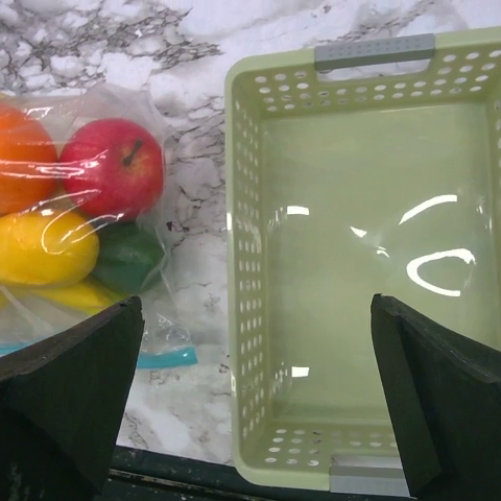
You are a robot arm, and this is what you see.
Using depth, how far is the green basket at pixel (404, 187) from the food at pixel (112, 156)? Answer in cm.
23.1
